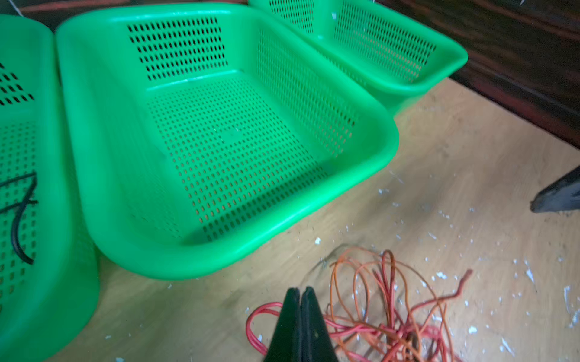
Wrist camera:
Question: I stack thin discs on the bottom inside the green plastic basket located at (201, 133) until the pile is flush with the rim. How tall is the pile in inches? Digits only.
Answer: 3.6

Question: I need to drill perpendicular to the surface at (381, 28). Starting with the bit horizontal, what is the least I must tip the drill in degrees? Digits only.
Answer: 12

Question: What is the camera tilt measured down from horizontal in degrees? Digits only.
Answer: 53

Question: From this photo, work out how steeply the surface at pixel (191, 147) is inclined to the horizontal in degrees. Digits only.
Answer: 0

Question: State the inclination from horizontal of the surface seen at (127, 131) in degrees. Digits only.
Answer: 77

